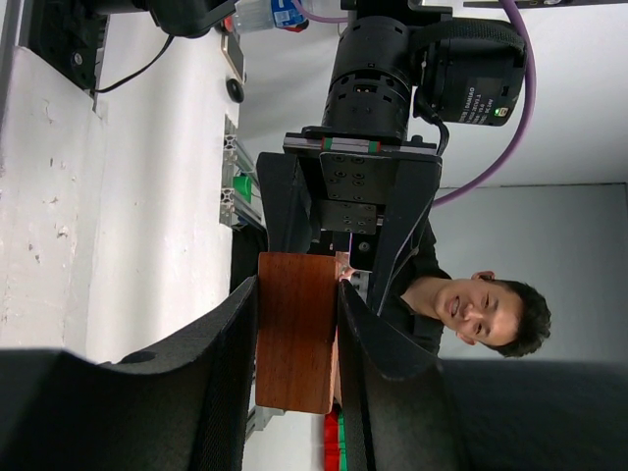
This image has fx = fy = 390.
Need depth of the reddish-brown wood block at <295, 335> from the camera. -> 13.7 cm
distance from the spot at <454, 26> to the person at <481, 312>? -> 103.3 cm
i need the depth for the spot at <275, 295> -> 13.6 cm
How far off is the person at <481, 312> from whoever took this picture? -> 112.6 cm
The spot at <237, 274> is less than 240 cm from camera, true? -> Yep
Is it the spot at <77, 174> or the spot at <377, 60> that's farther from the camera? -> The spot at <77, 174>
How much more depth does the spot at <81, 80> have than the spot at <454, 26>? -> 12.9 cm
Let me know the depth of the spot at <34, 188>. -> 32.2 cm
